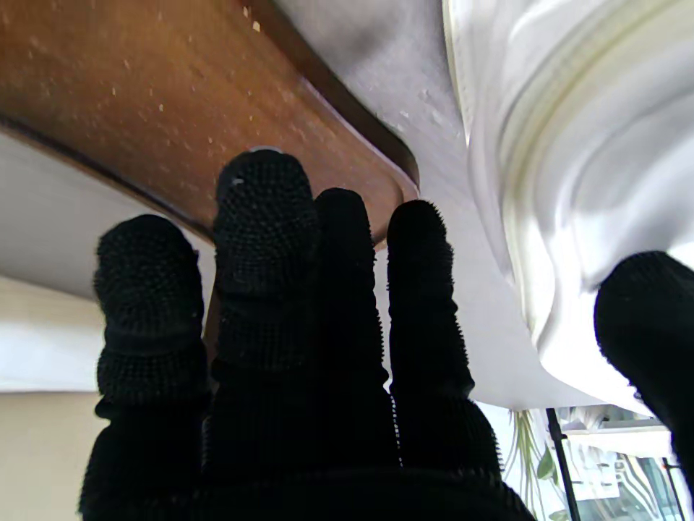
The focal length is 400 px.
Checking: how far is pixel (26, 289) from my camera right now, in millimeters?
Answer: 289 millimeters
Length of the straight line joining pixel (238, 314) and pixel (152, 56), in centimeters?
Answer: 10.4 centimeters
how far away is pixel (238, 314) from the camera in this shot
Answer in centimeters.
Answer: 6.3 centimeters
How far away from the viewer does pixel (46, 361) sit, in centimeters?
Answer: 28.5 centimeters
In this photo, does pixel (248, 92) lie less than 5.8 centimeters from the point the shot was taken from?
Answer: No
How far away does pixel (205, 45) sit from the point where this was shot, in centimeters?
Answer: 11.8 centimeters
